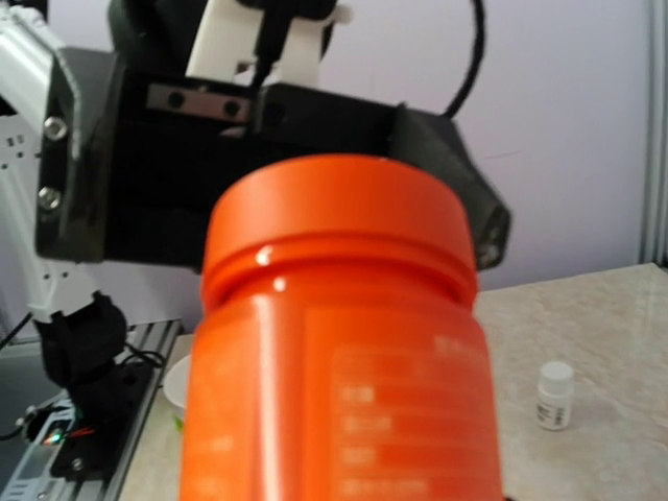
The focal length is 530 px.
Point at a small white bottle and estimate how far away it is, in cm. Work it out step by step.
Position in the image: (553, 395)
Edges: (536, 394), (573, 397)
Size in the image = √((573 - 536)² + (397 - 394)²) = 37 px
Physical size ≈ 3.4 cm
Depth = focal length × physical size / size in the image = 530 × 3.4 / 37 = 48.7 cm
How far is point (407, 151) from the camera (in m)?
0.179
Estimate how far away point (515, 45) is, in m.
0.658
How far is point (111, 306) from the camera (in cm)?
51.8
